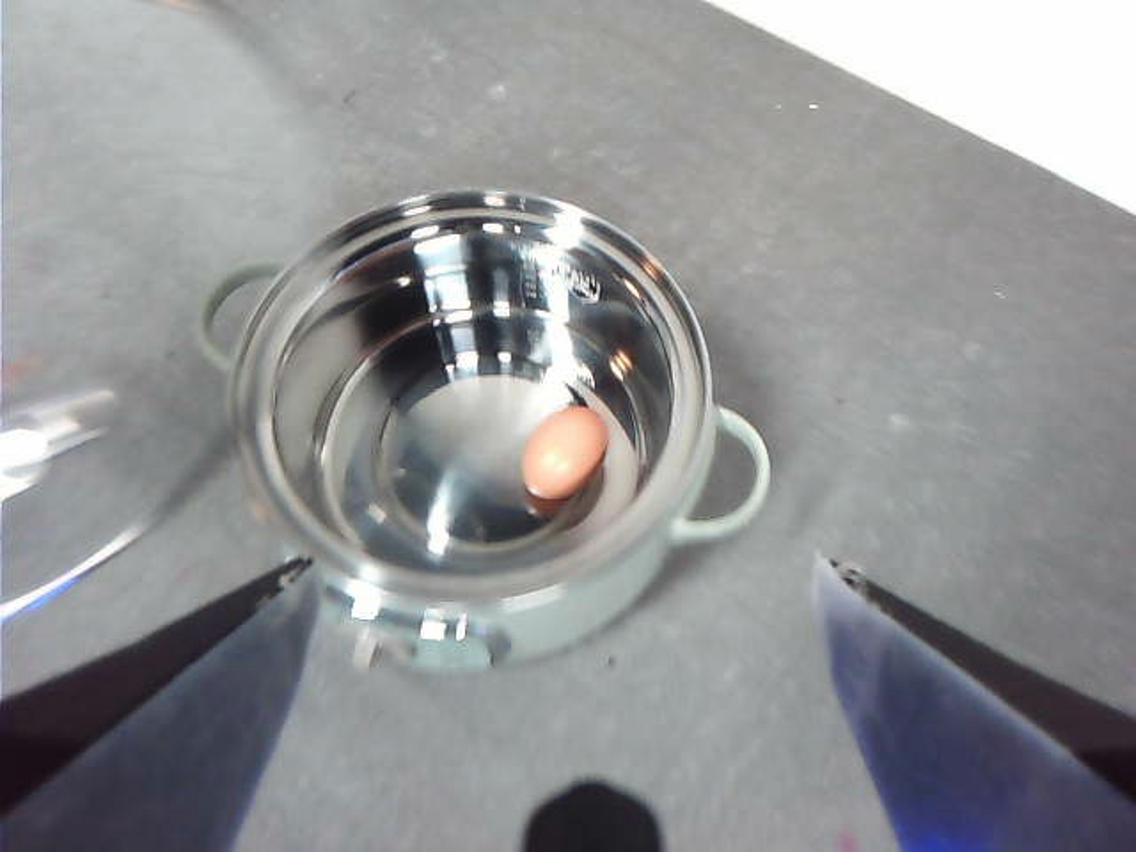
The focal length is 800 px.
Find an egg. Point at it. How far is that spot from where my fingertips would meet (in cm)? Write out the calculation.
Where the fingertips would meet: pixel (581, 577), depth: about 13.4 cm
Egg: pixel (565, 448), depth: about 45.7 cm
Forward = object depth - fingertip depth = 45.7 - 13.4 = 32.3 cm
Right of the fingertips: about -0.9 cm
Down from the fingertips: about -1.2 cm
Total distance = sqrt(forward^2 + right^2 + down^2) = sqrt(32.3^2 + (-0.9)^2 + (-1.2)^2) = 32.3 cm
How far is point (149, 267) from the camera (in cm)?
56.9
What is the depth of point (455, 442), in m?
0.50
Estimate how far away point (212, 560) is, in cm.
48.6
